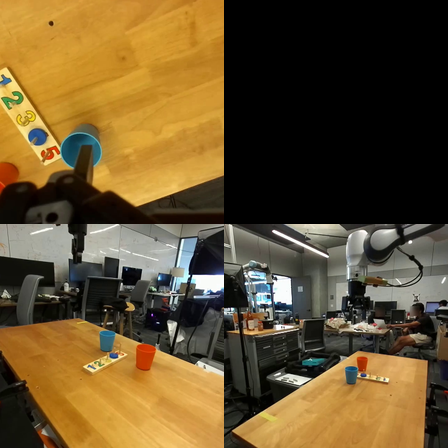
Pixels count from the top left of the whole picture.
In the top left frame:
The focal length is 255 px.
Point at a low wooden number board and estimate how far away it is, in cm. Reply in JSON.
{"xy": [14, 101], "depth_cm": 52.1}
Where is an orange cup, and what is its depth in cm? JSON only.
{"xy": [3, 172], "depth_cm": 53.2}
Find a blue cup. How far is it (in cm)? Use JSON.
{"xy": [86, 130], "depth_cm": 49.9}
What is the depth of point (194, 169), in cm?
58.6
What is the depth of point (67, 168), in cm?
58.3
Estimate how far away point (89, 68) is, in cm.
50.9
